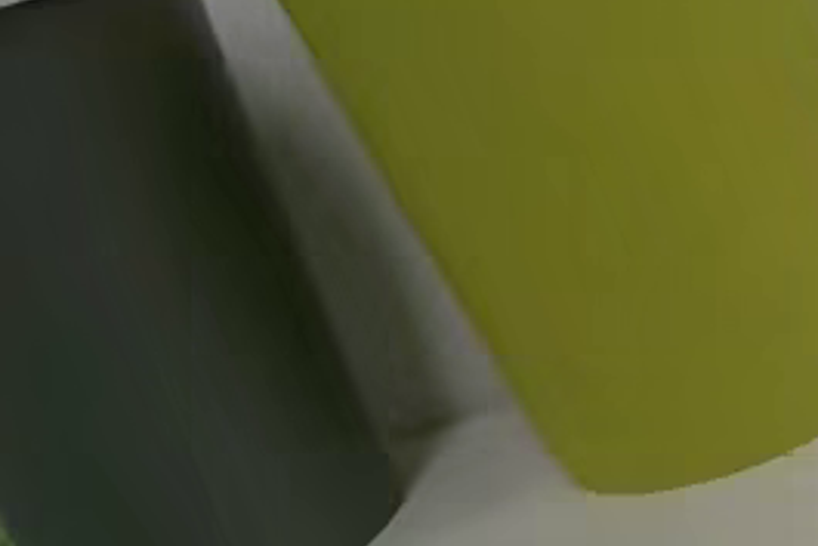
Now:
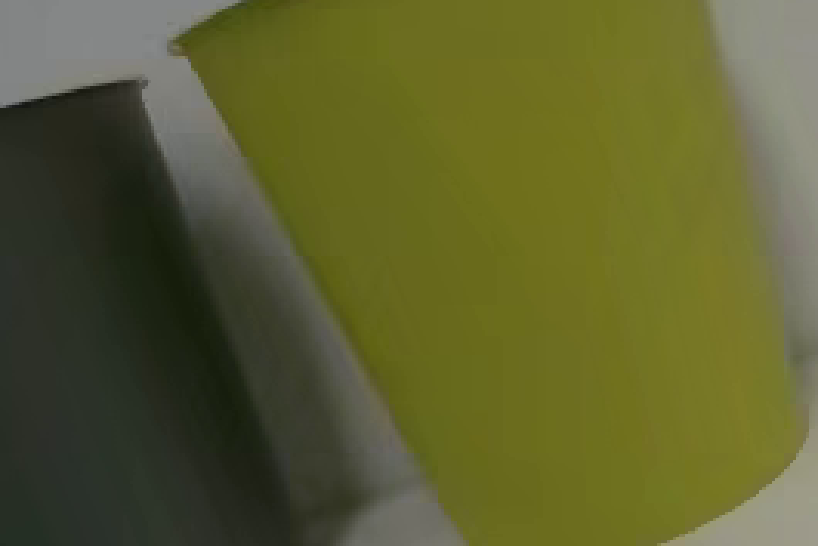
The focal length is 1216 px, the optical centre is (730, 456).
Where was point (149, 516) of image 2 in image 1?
[223, 440]
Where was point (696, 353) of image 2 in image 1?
[803, 247]
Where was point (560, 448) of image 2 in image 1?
[655, 357]
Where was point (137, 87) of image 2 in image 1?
out of view
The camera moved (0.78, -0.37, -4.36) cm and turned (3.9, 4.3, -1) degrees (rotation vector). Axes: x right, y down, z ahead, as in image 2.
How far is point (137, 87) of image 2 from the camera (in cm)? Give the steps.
In image 1: out of view, so can't triangulate
Depth ≈ 48.9 cm
